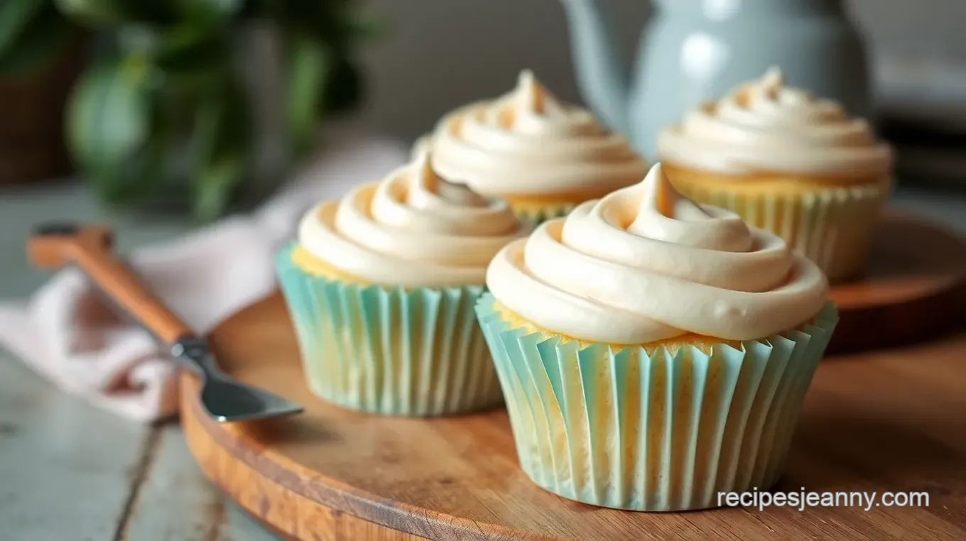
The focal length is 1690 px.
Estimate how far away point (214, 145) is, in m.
0.637
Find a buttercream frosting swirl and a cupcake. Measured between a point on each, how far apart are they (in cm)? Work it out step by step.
Buttercream frosting swirl: pixel (655, 270), depth ~ 34.3 cm
Cupcake: pixel (653, 350), depth ~ 34.0 cm
Offset across the image ~ 1.6 cm
Depth offset = 34.3 - 34.0 = 0.3 cm
Distance = sqrt(offset across the image**2 + depth offset**2) = sqrt(1.6**2 + 0.3**2) = 1.6 cm
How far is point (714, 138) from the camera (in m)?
0.471
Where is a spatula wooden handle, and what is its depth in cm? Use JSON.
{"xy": [104, 275], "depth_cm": 45.9}
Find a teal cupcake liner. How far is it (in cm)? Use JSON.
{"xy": [653, 412], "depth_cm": 34.5}
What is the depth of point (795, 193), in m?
0.461
